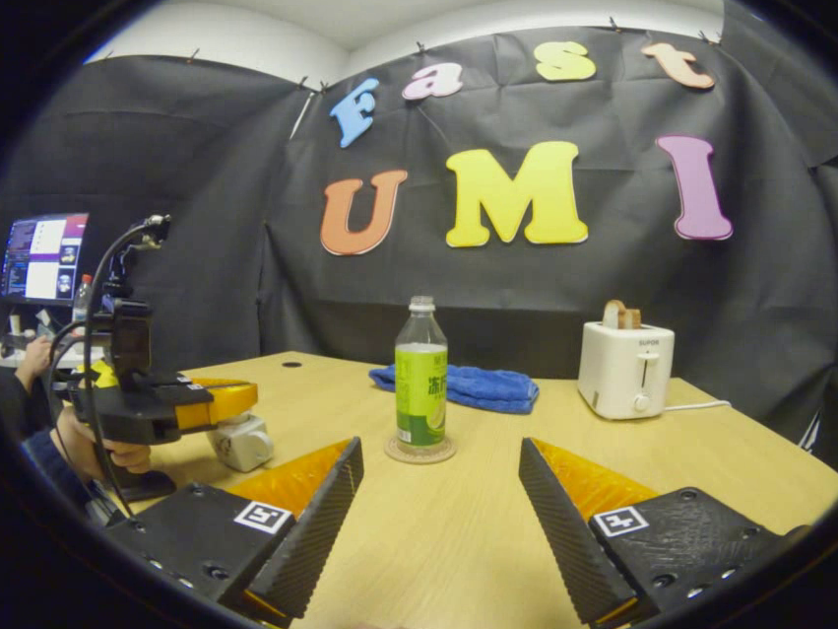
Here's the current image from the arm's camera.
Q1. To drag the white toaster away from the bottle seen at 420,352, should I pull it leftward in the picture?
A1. no

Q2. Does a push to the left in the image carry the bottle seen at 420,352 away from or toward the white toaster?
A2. away from

